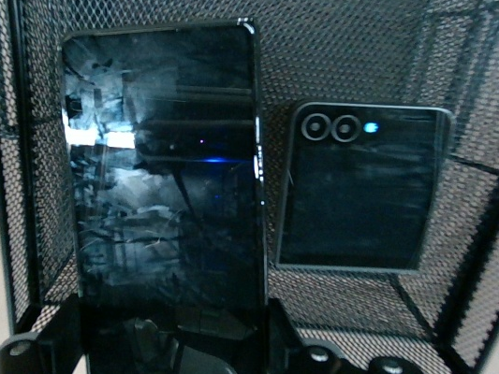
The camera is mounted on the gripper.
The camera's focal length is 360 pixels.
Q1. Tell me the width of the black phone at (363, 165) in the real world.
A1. I'd say 7 centimeters.

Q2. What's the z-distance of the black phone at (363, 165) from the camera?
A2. Roughly 16 centimeters.

